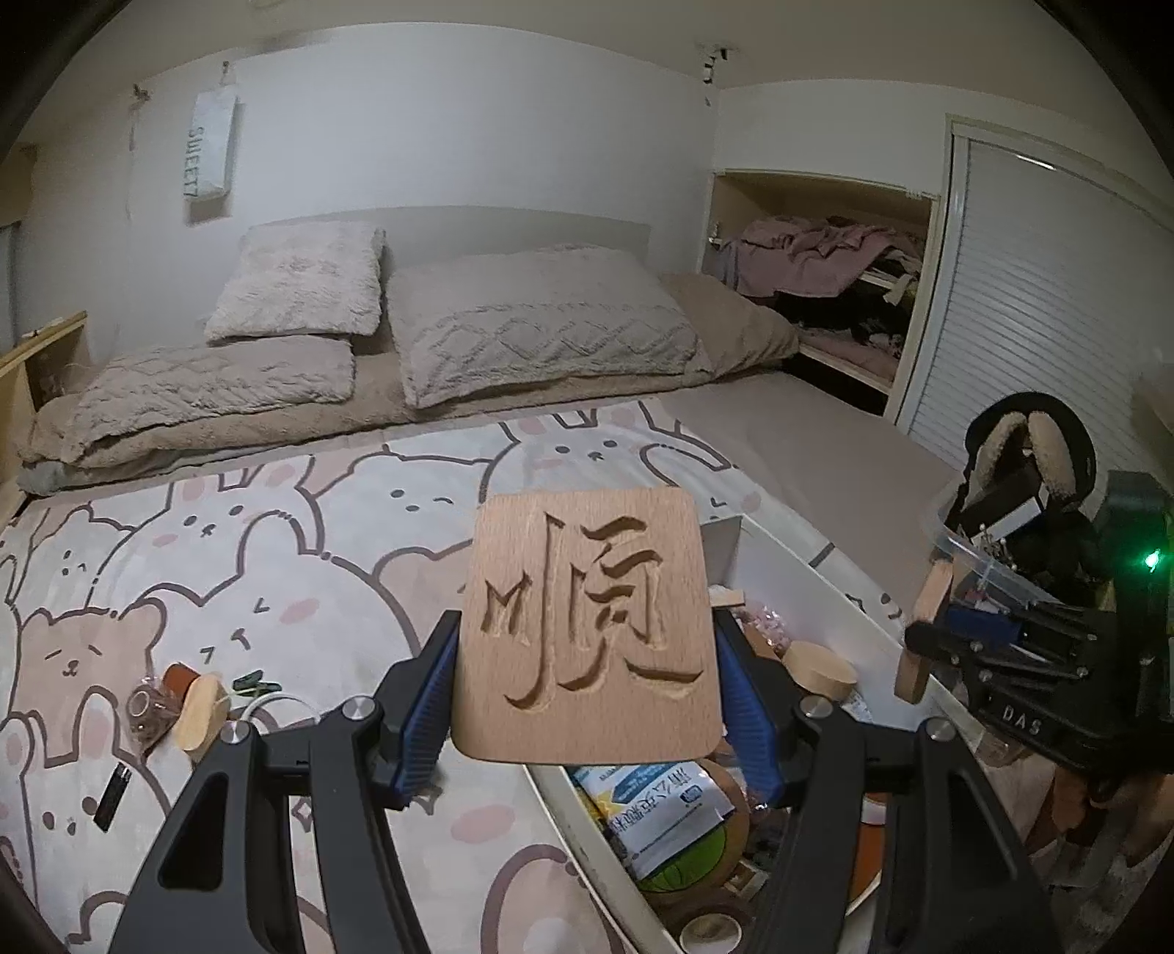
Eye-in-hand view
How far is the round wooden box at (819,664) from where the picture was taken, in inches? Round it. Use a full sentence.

Measured from the camera, the round wooden box at (819,664) is 12 in away.

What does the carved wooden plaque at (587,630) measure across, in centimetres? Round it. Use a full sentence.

The true width of the carved wooden plaque at (587,630) is 6 cm.

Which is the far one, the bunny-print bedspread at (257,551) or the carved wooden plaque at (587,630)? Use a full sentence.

Measured from the camera, the farther of the bunny-print bedspread at (257,551) and the carved wooden plaque at (587,630) is the bunny-print bedspread.

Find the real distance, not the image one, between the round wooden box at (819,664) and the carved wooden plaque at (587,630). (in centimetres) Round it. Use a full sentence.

The distance from the round wooden box at (819,664) to the carved wooden plaque at (587,630) is 28 cm.

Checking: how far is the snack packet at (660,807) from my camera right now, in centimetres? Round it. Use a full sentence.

From where the picture was taken, the snack packet at (660,807) is about 21 cm away.

